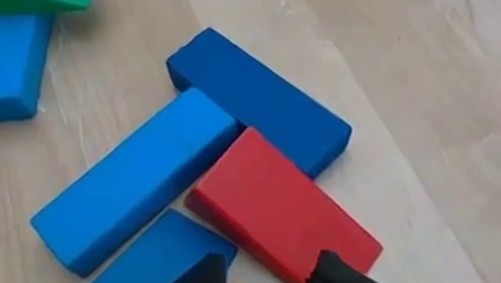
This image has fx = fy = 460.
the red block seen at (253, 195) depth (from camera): 0.142 m
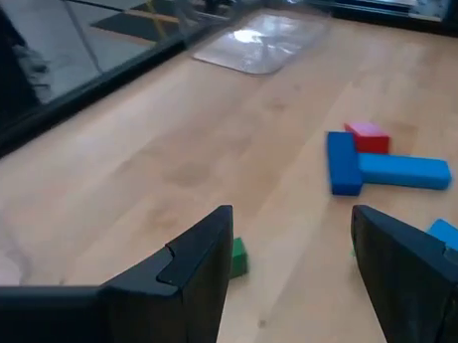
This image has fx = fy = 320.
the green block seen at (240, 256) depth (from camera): 0.206 m
